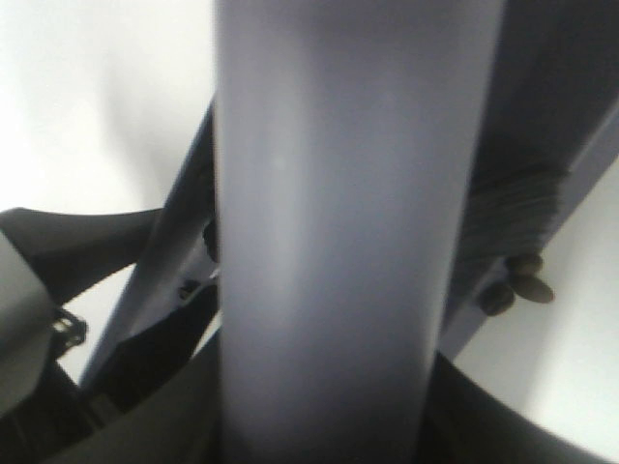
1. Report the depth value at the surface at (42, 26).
25.7 cm
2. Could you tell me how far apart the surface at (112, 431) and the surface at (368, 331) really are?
3.8 cm
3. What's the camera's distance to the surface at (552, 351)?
15.3 cm
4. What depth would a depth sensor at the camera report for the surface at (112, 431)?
6.7 cm
